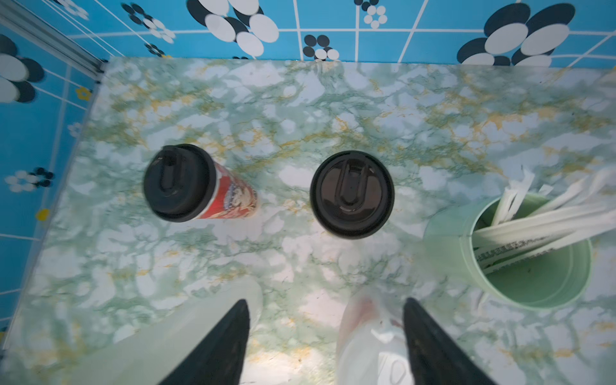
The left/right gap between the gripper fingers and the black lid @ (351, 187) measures 3.0 centimeters to the right.
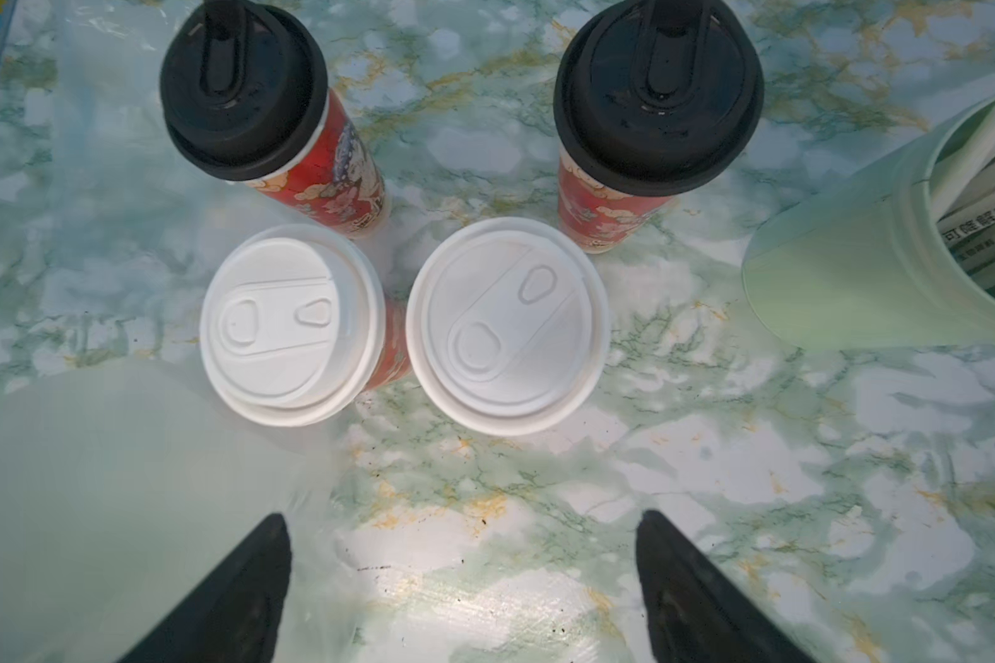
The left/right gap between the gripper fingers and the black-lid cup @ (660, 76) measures 8.7 centimeters to the right.
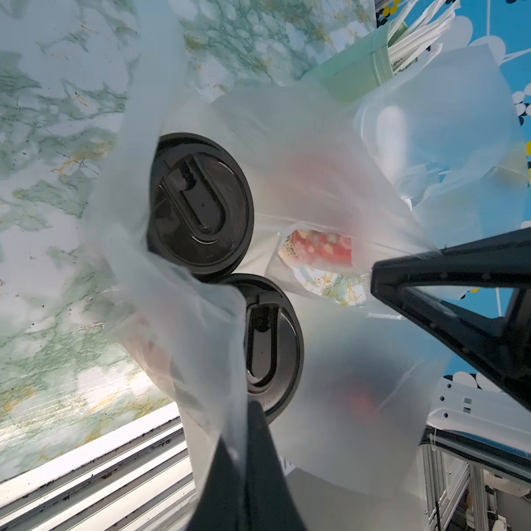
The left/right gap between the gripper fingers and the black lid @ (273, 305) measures 2.1 centimeters to the right.
